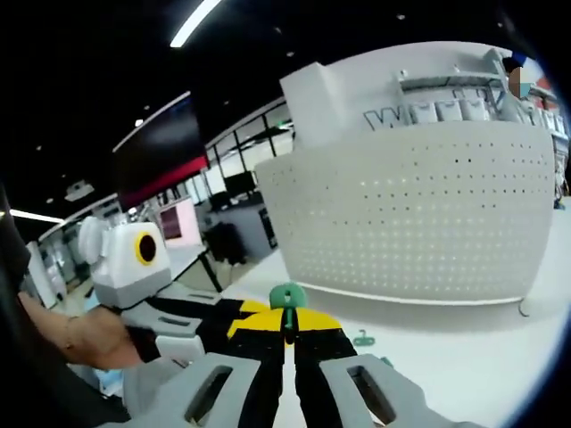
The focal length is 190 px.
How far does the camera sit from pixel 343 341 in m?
0.066

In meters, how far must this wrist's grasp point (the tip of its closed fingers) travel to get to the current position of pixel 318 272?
0.377

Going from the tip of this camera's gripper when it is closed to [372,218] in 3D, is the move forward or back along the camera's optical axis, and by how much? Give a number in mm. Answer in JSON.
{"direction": "forward", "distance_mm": 214}

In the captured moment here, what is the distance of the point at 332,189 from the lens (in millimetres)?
371

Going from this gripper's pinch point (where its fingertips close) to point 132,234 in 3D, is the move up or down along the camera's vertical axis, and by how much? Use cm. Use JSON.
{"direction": "up", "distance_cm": 4.5}

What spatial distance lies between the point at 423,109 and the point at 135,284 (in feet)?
7.449

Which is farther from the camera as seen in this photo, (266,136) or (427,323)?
(266,136)

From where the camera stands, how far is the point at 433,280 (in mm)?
297

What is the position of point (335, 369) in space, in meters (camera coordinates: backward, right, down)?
(-0.048, 0.016, 0.050)

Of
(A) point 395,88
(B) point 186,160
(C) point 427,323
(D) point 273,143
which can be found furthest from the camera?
(D) point 273,143

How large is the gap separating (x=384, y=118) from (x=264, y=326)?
2823 mm

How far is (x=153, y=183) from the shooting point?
2.146 feet

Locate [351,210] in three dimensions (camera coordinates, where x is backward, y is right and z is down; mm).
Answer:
(-363, 126, -20)

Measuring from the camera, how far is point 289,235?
0.501 meters

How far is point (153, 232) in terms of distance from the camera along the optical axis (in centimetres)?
12.9

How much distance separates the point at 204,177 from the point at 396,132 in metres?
5.569

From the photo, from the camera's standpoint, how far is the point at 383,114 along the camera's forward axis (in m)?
2.073

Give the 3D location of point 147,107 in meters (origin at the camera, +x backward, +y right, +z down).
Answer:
(-1.752, -2.012, -1.620)

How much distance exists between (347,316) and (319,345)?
15.11 inches

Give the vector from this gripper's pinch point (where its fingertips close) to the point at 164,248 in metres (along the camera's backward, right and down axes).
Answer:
(-0.018, -0.125, -0.030)

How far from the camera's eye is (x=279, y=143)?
379.0 centimetres

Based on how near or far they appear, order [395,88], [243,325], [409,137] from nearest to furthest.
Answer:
1. [243,325]
2. [409,137]
3. [395,88]

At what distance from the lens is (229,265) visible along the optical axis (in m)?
2.766

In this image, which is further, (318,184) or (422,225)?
(318,184)

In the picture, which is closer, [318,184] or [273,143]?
[318,184]

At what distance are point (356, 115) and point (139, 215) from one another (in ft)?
16.243

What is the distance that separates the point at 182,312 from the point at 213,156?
5.713 m
